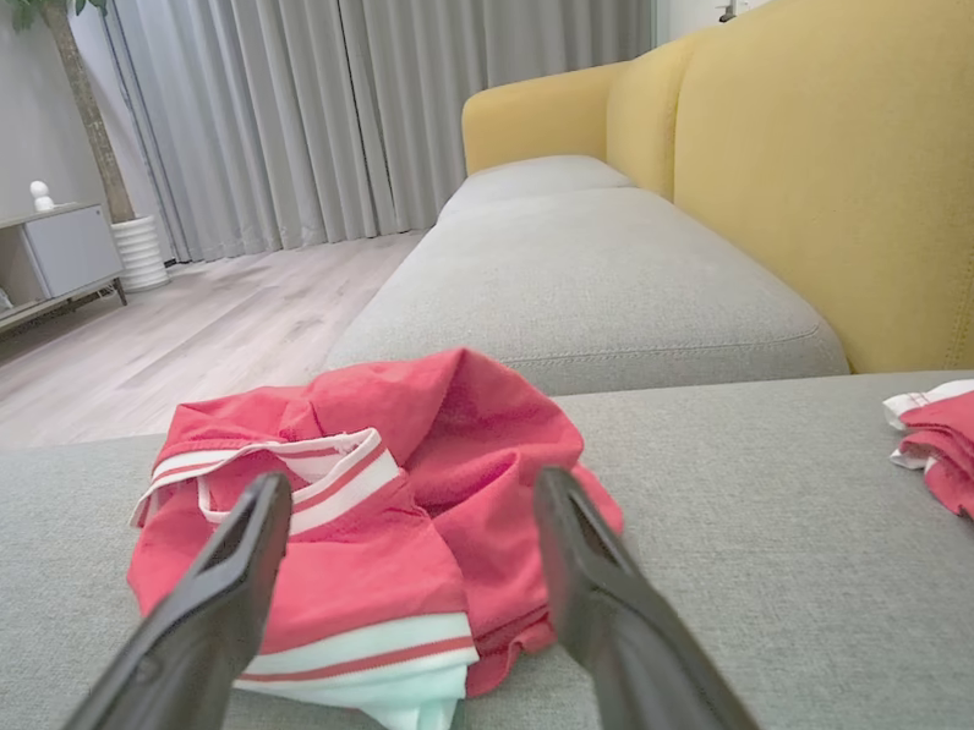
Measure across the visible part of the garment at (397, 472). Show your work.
True size: about 15.1 cm
Edges: (265, 692), (471, 350)
Size in the image = sqrt((471 - 265)^2 + (692 - 350)^2) = 399 px
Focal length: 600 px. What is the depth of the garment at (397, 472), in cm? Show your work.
Distance = focal length * true size / size in the image = 600 * 15.1 / 399 = 22.7 cm
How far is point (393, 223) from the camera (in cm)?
365.4
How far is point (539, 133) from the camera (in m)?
2.628
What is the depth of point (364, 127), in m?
3.433
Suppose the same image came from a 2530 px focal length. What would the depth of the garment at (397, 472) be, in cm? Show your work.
Distance = focal length * true size / size in the image = 2530 * 15.1 / 399 = 95.7 cm
